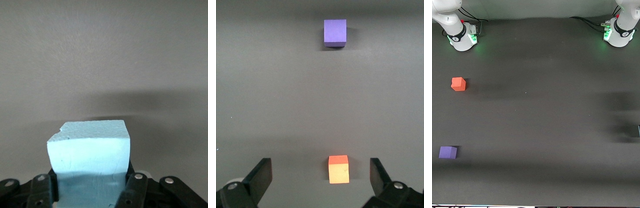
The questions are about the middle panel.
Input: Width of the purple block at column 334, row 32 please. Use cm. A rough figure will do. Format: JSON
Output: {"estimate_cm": 6}
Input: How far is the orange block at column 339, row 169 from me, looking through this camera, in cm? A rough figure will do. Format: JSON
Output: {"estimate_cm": 51}
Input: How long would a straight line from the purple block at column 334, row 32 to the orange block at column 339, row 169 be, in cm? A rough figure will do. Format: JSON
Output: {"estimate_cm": 40}
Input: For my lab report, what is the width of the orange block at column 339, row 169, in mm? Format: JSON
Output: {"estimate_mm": 62}
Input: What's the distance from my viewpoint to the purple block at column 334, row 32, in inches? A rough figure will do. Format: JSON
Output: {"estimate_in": 18}
